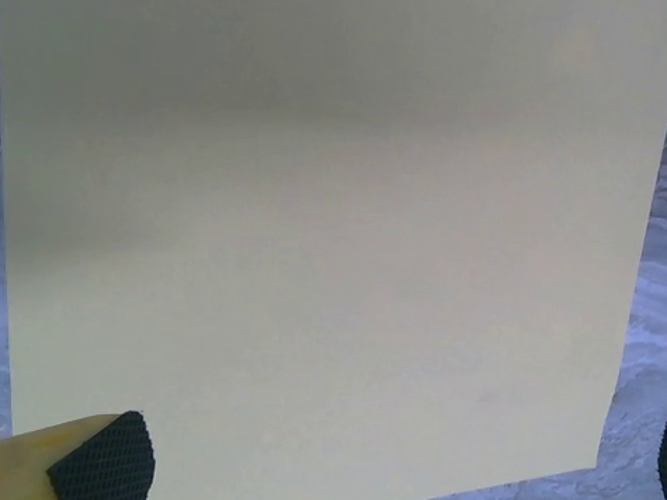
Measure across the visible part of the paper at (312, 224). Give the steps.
True span ~ 18.8 cm
Edges: (7, 224), (645, 224)
Span in the image = 645 - 7 = 638 px
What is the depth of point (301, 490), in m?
0.166
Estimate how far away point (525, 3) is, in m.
0.156
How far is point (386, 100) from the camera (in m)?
0.147
